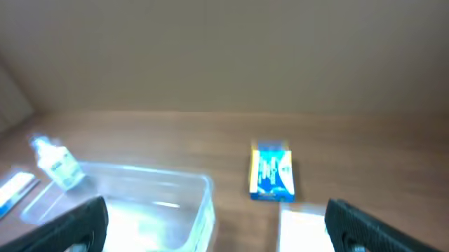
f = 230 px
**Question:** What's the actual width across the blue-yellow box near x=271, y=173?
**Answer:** 0.086m

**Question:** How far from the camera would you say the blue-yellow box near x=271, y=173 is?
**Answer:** 0.460m

